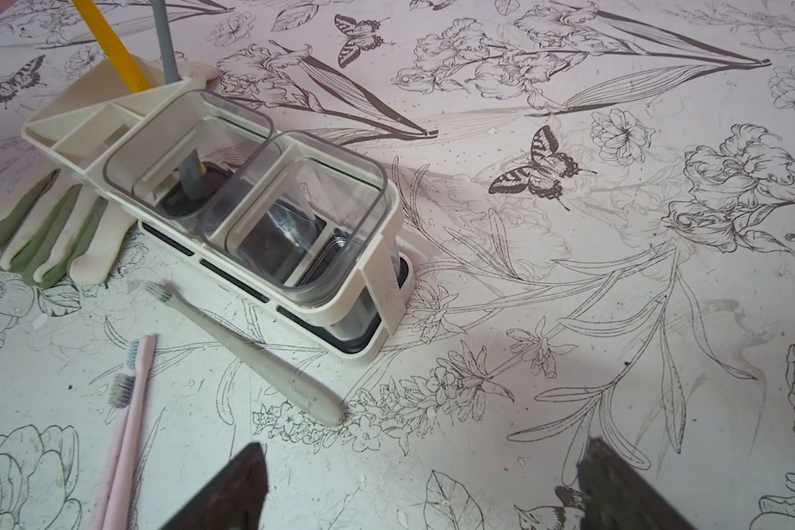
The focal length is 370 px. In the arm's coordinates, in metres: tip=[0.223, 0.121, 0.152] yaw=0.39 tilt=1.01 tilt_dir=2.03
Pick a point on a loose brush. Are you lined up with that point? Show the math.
Loose brush: pixel (249, 356)
Going straight down, the gripper lands at: (447, 480)
Gap right in the image ~ -0.135 m
Gap up in the image ~ 0.068 m
Image right, in the arm's axes = (cos(yaw), sin(yaw)) = (cos(0.39), sin(0.39)) = (0.925, 0.380)
Image up, in the arm's axes = (-sin(yaw), cos(yaw)) = (-0.380, 0.925)
Move = gap right * image right + gap up * image up = -0.135 * (0.925, 0.380) + 0.068 * (-0.380, 0.925) = (-0.151, 0.012) m
New position = tip + move = (0.223, 0.121) + (-0.151, 0.012) = (0.072, 0.133) m
Length of the move = sqrt((-0.151)**2 + 0.012**2) = 0.151 m
Lined up (within 0.02 m)? 0.151 >= 0.02, so no
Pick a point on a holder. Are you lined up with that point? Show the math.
Holder: pixel (382, 281)
Going straight down, the gripper lands at: (447, 480)
Gap right in the image ~ -0.032 m
Gap up in the image ~ 0.088 m
Image right, in the arm's axes = (cos(yaw), sin(yaw)) = (cos(0.39), sin(0.39)) = (0.925, 0.380)
Image up, in the arm's axes = (-sin(yaw), cos(yaw)) = (-0.380, 0.925)
Move = gap right * image right + gap up * image up = -0.032 * (0.925, 0.380) + 0.088 * (-0.380, 0.925) = (-0.063, 0.069) m
New position = tip + move = (0.223, 0.121) + (-0.063, 0.069) = (0.160, 0.190) m
Length of the move = sqrt((-0.063)**2 + 0.069**2) = 0.093 m
Lined up (within 0.02 m)? 0.093 >= 0.02, so no
